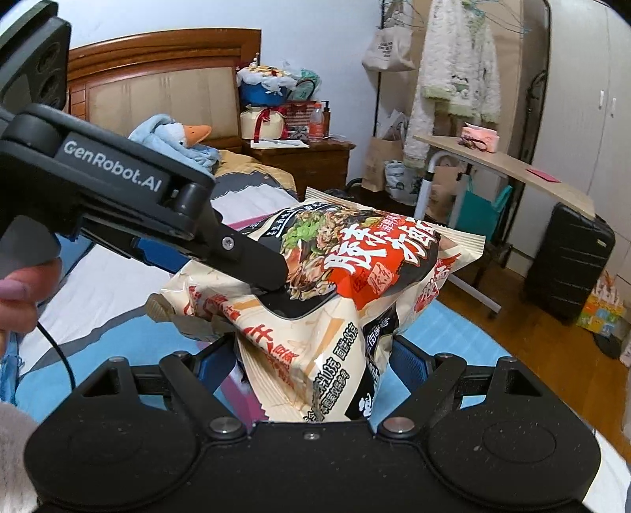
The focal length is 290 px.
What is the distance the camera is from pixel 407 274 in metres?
0.13

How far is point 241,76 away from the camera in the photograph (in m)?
1.00

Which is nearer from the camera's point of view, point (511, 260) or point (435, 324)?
point (435, 324)

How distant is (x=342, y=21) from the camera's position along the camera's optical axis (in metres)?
1.15

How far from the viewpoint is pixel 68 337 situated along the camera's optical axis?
377mm

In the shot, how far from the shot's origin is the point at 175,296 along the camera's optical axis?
5.67 inches

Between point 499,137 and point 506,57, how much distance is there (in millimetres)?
478

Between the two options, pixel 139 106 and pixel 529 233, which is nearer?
pixel 139 106

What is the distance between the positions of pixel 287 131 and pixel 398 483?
4.366 ft

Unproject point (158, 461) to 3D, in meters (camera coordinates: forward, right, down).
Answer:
(0.042, -0.030, 0.036)

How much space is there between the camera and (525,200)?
1170 mm

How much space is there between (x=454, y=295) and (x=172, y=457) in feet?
4.40

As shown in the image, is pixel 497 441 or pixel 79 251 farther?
pixel 79 251

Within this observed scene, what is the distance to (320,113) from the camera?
114.2 centimetres

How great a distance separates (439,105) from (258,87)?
792mm

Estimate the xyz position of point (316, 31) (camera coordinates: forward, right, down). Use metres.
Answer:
(1.128, 0.026, -1.247)

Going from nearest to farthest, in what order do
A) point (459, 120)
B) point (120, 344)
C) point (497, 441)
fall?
point (497, 441) → point (120, 344) → point (459, 120)

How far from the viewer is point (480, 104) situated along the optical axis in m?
1.10

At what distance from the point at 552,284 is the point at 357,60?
1580 millimetres

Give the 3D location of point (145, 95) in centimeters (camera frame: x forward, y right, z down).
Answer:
(84.9, -64.7, -69.1)

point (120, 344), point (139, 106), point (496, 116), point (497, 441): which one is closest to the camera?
point (497, 441)

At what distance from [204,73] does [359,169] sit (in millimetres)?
1150

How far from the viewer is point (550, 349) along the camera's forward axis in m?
0.93
